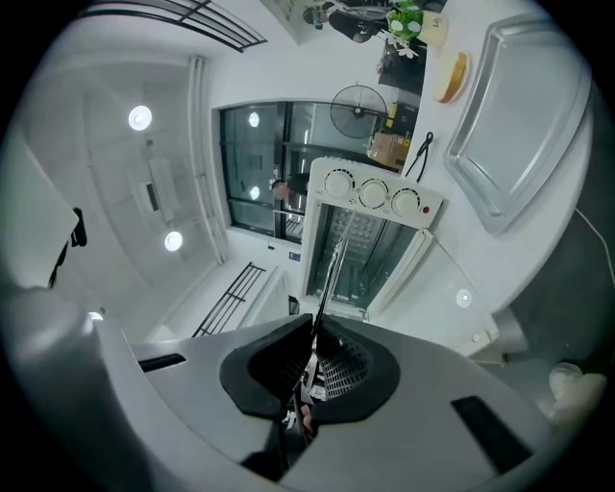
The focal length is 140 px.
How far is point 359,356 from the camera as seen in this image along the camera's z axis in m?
0.061

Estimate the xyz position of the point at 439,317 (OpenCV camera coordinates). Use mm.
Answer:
(195, 112, 173)

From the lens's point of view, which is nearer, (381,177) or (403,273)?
(381,177)

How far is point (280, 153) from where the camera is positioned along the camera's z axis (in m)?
2.850

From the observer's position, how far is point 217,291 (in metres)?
3.750

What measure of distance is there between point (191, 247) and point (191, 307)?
179.8 centimetres

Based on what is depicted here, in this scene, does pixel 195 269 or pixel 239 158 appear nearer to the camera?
pixel 239 158

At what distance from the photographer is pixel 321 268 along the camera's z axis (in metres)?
0.559

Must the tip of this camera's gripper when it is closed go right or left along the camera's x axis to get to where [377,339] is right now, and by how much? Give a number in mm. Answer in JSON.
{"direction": "right", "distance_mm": 40}

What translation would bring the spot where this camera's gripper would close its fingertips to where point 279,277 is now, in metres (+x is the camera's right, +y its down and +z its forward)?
(-1.104, 0.916, 4.278)

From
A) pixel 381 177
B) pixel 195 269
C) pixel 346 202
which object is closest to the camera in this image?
pixel 381 177

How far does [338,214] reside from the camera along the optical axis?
20.44 inches

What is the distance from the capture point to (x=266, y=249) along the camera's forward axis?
4241 mm

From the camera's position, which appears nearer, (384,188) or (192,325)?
(384,188)

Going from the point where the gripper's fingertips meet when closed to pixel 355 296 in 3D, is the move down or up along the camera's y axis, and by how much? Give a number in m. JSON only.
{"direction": "down", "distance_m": 0.119}

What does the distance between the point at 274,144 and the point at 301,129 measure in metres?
0.690

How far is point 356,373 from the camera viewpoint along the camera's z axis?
6.2cm

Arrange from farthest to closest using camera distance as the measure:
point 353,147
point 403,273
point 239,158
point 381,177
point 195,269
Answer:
1. point 195,269
2. point 239,158
3. point 353,147
4. point 403,273
5. point 381,177

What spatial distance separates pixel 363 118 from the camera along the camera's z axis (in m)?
2.066

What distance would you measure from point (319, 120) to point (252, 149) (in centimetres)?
170.8

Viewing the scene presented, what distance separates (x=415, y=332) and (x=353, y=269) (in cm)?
36.9

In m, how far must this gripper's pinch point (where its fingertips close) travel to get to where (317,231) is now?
0.227

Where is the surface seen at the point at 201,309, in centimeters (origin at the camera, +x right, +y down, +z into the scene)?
(-310.7, 174.8, 320.1)

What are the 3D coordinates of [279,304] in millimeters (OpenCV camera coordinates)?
(-1230, 1993, 4720)

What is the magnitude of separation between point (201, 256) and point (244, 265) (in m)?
1.489

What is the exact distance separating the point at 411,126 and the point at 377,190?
2.571m

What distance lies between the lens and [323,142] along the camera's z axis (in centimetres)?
256.1
